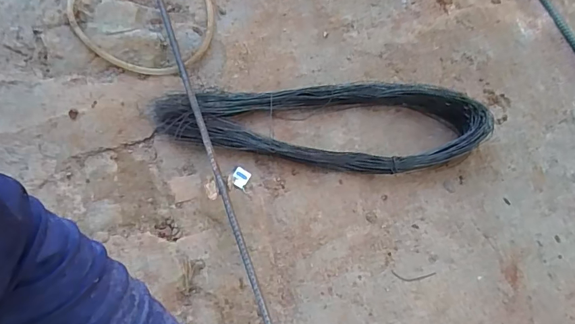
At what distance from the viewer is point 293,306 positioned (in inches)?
19.96

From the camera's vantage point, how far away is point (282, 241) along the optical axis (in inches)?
21.03

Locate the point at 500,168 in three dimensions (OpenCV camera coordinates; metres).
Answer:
(0.287, 0.009, 0.565)

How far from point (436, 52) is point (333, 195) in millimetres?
275

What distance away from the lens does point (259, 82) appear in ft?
2.03

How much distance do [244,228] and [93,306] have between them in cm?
25.3

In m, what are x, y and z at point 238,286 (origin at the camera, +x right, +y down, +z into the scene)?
(-0.061, 0.154, 0.519)

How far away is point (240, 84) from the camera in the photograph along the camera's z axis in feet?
2.04

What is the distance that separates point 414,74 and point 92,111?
47.0 cm

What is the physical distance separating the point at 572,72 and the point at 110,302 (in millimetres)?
675

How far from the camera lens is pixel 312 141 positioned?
1.904ft

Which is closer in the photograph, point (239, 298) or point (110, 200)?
point (239, 298)

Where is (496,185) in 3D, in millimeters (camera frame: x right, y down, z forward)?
(278, 32, 557)

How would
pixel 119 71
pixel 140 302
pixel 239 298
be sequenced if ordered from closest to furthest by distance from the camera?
pixel 140 302
pixel 239 298
pixel 119 71

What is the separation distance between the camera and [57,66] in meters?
0.63

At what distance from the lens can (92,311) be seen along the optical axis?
0.30m

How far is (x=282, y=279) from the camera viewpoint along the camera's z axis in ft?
1.70

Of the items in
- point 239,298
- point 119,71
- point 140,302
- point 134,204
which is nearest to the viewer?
point 140,302

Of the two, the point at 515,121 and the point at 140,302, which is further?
the point at 515,121

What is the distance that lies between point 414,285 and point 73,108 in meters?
0.52

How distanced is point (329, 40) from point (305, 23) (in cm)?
5.0

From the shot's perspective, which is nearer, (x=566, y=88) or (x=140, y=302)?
(x=140, y=302)

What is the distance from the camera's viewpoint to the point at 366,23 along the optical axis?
649 millimetres
